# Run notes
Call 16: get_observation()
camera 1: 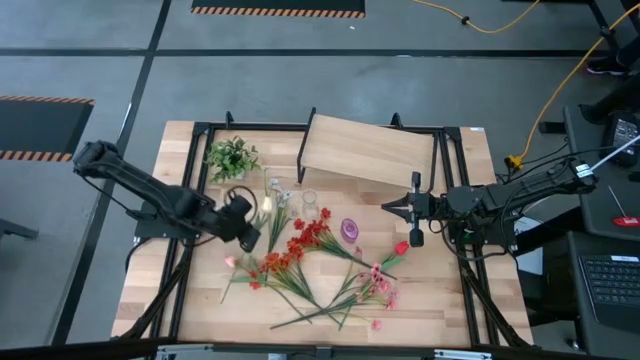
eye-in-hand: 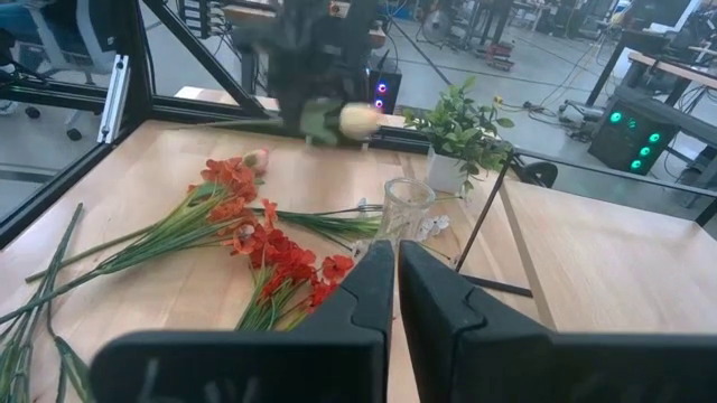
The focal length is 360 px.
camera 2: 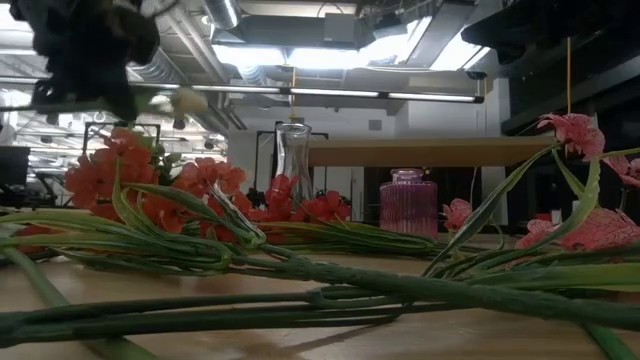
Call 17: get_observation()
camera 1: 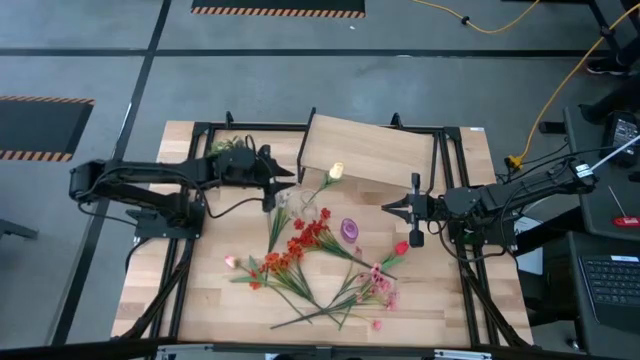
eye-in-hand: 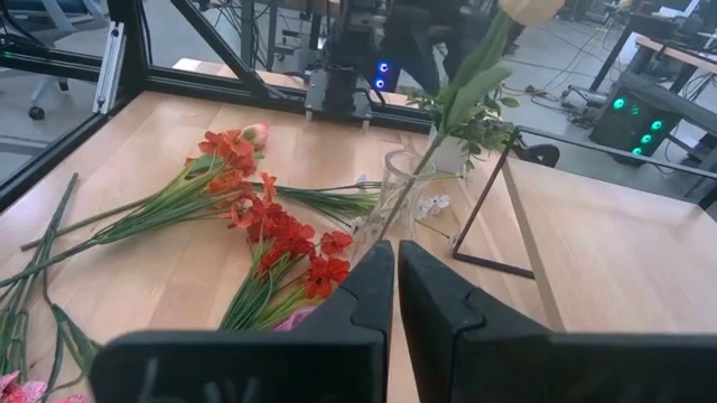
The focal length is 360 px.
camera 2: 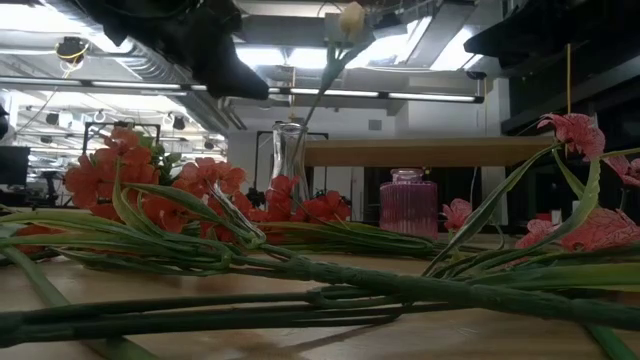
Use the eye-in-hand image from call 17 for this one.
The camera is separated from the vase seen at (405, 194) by 31 cm.
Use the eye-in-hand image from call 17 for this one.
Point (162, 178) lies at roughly 46 cm from the camera.
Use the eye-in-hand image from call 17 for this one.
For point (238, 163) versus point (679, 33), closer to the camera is point (238, 163).
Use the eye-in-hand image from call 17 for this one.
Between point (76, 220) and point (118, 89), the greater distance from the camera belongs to point (118, 89).
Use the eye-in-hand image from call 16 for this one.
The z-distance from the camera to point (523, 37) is 428 cm.
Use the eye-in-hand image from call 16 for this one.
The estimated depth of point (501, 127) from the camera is 57 cm.
